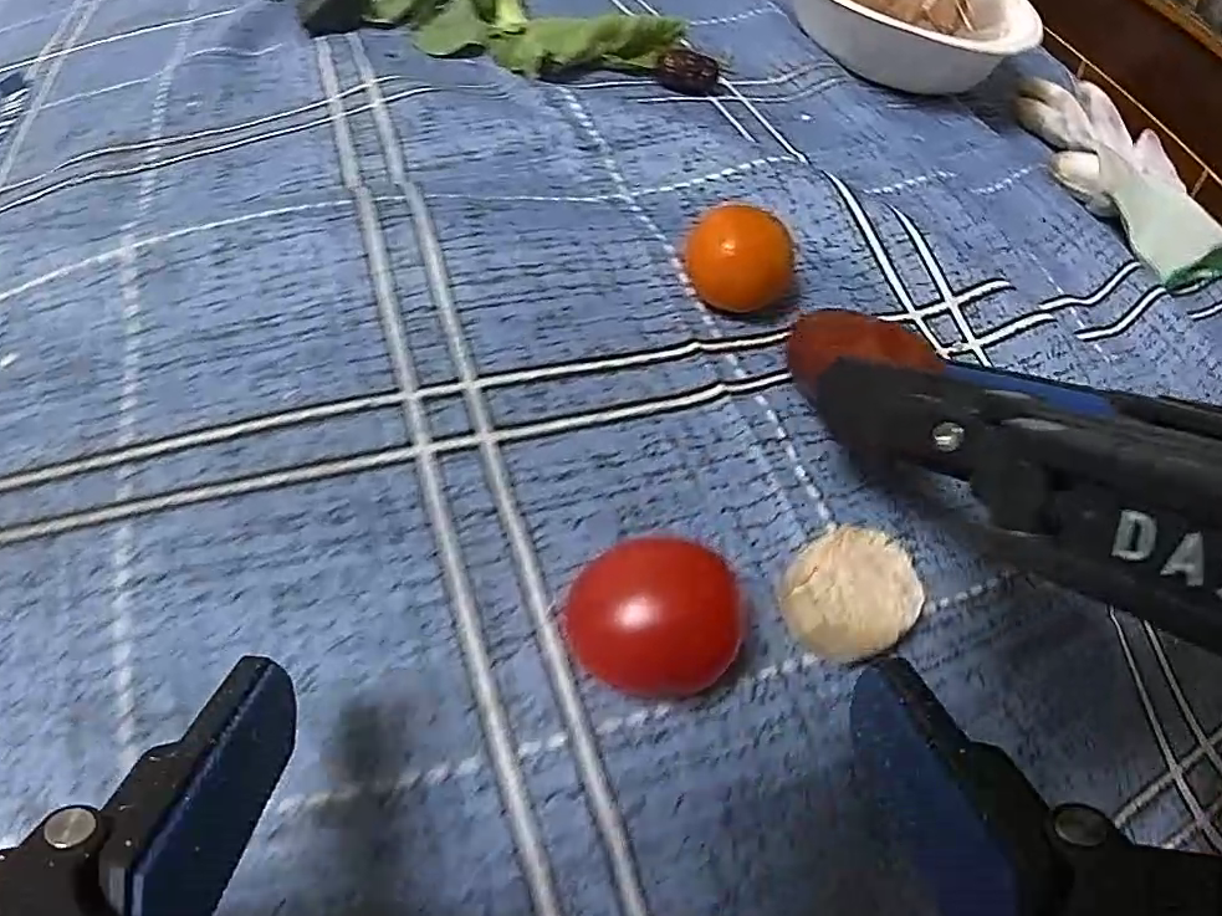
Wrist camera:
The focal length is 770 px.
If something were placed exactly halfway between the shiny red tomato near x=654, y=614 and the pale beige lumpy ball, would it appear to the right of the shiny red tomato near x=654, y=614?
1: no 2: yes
2
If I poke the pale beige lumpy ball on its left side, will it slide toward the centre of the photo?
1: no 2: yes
1
